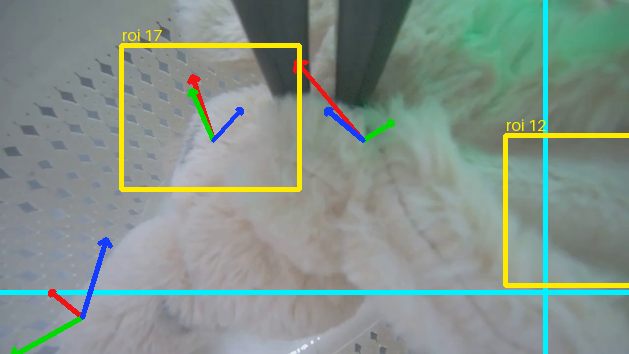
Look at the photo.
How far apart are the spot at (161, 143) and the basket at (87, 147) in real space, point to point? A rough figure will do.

Around 4 cm.

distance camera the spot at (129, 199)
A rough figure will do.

Around 18 cm.

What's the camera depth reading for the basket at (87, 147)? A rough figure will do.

Around 14 cm.

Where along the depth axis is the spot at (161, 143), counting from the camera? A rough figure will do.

Around 18 cm.

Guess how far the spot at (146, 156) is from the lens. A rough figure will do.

Around 17 cm.

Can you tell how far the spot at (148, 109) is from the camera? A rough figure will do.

Around 16 cm.

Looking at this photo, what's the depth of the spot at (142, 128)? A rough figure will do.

Around 16 cm.

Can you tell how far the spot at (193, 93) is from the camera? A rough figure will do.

Around 17 cm.

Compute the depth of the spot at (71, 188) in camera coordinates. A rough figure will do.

Around 14 cm.

